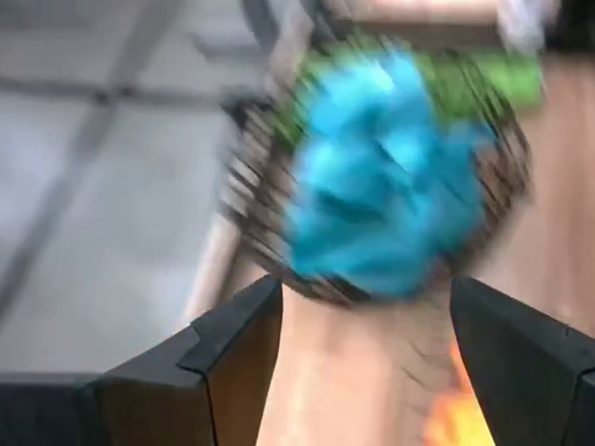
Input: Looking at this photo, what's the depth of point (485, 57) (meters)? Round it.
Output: 0.53 m
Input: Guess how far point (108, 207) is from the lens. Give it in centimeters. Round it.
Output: 171 cm
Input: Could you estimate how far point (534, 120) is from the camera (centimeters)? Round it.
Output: 48 cm
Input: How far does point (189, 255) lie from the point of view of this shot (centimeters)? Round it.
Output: 153 cm
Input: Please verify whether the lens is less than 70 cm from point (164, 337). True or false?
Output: False
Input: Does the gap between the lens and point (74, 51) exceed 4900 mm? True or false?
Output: False
